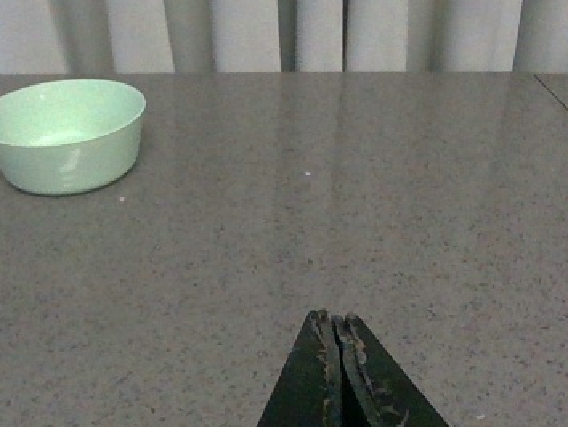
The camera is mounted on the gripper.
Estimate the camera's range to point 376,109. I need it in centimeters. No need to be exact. Maybe 55 cm.
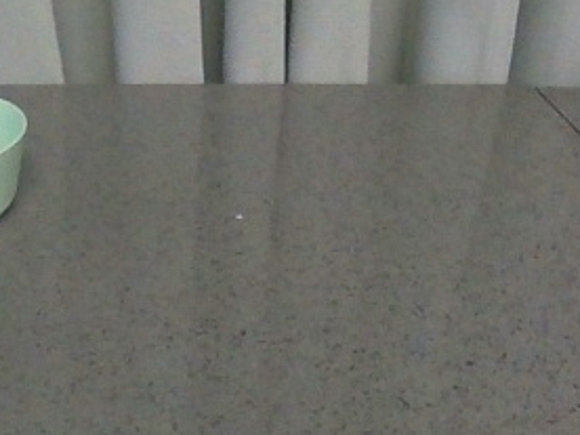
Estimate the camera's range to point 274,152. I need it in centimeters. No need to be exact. Maybe 53 cm.
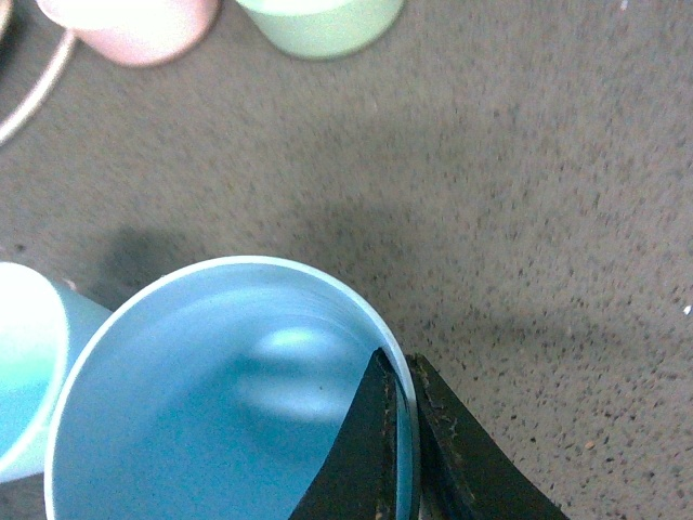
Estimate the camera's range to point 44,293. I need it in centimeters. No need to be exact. Maybe 15 cm.
